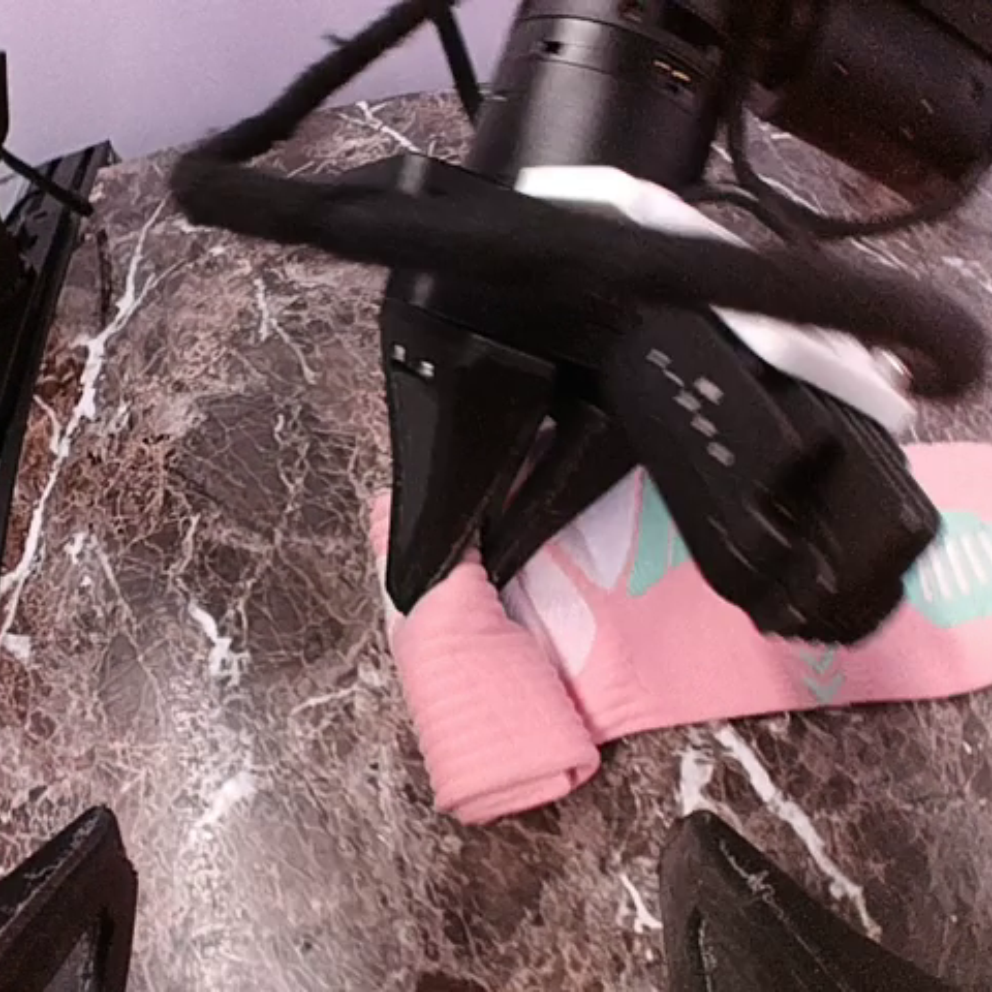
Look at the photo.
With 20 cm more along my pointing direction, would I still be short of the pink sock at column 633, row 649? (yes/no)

no

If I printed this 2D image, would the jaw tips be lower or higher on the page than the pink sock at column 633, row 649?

lower

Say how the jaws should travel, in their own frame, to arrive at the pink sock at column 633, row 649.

right 6.4 cm / down 3.1 cm / forward 8.8 cm

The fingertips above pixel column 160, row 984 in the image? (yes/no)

yes

